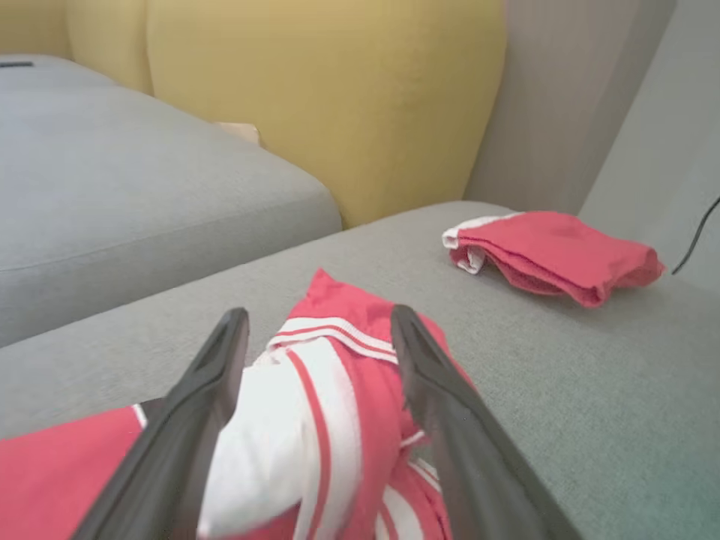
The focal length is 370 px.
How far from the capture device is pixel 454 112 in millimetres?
682

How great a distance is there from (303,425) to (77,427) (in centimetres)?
14.4

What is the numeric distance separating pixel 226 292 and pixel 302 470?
0.771 ft

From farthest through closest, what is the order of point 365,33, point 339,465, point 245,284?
point 365,33, point 245,284, point 339,465

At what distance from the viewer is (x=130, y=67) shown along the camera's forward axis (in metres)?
1.312

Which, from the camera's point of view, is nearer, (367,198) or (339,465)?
(339,465)

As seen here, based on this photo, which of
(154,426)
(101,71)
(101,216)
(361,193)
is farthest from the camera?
(101,71)

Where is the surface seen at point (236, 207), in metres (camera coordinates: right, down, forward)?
(-0.186, -0.095, 0.539)

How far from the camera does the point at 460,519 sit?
6.2 cm

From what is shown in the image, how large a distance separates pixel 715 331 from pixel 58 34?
9.429 ft

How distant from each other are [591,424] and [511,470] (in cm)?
23.1

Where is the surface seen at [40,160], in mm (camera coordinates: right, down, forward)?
(-510, -179, 528)

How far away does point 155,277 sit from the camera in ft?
1.476

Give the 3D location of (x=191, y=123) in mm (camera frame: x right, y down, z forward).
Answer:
(-410, -360, 864)

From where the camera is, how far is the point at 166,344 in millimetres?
243

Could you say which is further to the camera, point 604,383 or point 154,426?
point 604,383

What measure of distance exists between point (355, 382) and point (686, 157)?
102.4 cm

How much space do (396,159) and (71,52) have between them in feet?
7.817

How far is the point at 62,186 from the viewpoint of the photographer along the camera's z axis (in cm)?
46.9

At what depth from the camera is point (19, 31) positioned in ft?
5.714

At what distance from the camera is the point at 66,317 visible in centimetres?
38.5

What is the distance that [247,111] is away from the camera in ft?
2.887

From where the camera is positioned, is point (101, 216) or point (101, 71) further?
point (101, 71)
